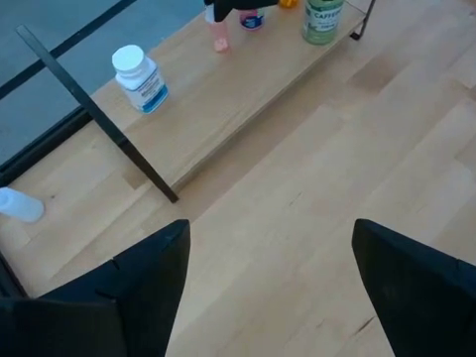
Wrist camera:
The answer for where the white bottle near (x=14, y=203) is vertically in the image relative to the small whitish medicine bottle near (x=140, y=78) is down.
Left/right direction to push the small whitish medicine bottle near (x=140, y=78) to the white bottle near (x=14, y=203): left.
